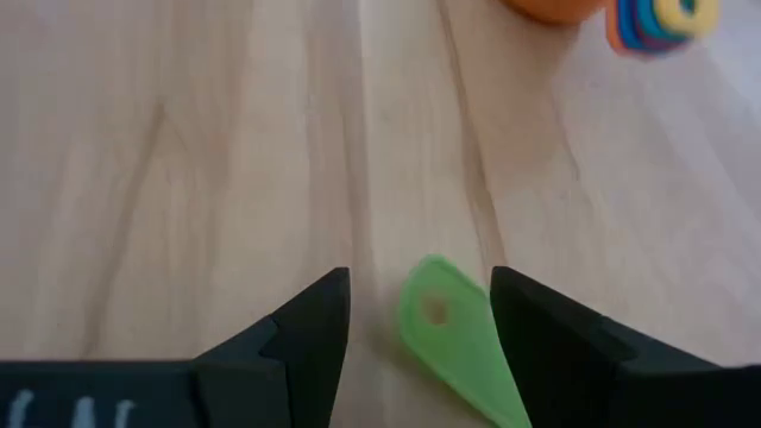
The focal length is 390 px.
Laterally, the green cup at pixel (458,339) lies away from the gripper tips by 1.2 cm to the right.
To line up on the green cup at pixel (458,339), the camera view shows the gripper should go down.
